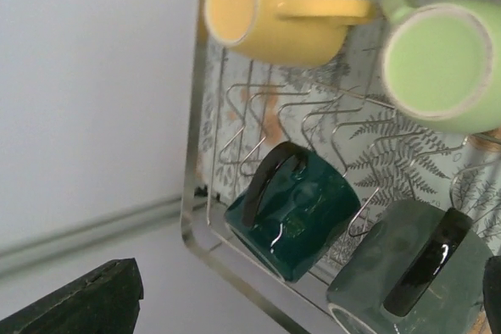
[request] If a cloth is pulled across the picture starting from the right edge, which gets covered first: the dark green mug at <287, 216> or the grey-green mug at <405, 288>?
A. the grey-green mug B. the dark green mug
[reply] A
[request] Which direction, as seen by the camera, would carry the dark green mug at <287, 216> toward the grey-green mug at <405, 288> rather than away from it: right or left?
A. right B. left
[reply] A
[request] Suppose the photo is turned upside down. Does the dark green mug at <287, 216> end up nearer the bottom than the grey-green mug at <405, 288>?
A. yes B. no
[reply] A
